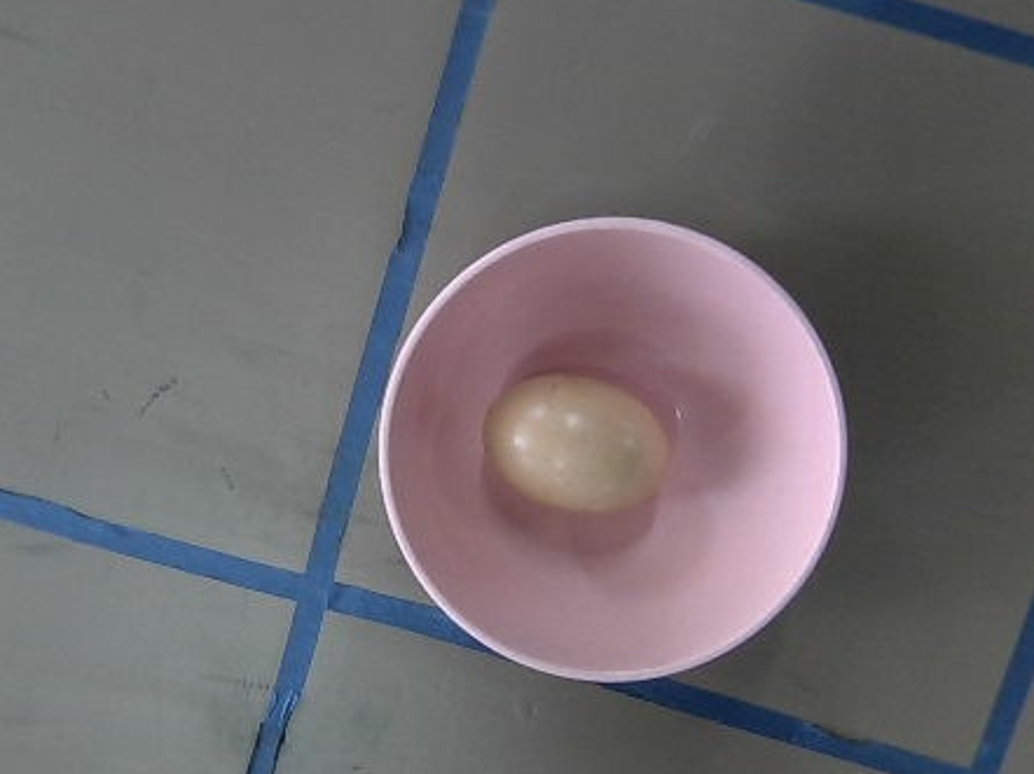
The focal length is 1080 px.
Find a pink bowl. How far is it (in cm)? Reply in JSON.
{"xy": [644, 305], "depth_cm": 33.9}
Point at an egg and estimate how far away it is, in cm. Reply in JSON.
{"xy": [571, 438], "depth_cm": 33.3}
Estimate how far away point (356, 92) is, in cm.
35.8
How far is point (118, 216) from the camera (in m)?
0.366
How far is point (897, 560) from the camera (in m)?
0.369
